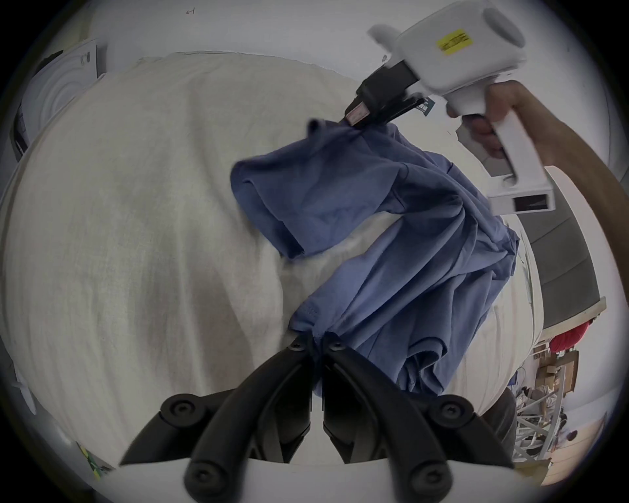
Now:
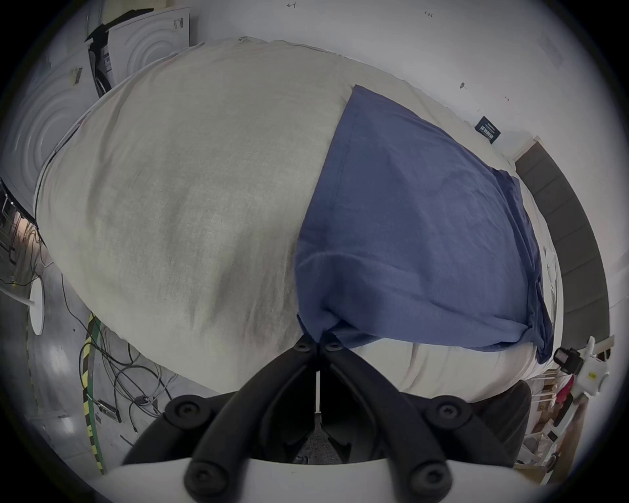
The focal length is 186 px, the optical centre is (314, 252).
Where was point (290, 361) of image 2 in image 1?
on the gripper
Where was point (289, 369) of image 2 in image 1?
on the gripper
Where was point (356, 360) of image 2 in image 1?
on the gripper
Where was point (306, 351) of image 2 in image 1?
on the gripper
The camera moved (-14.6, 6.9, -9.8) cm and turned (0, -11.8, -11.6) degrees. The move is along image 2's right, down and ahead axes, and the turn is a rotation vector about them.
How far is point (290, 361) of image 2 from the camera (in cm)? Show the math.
Match in image 1: it moves with the camera, so can't triangulate
Depth by eye: about 7.6 cm
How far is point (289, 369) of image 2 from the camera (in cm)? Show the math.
Match in image 1: it moves with the camera, so can't triangulate
Depth by eye: about 7.0 cm
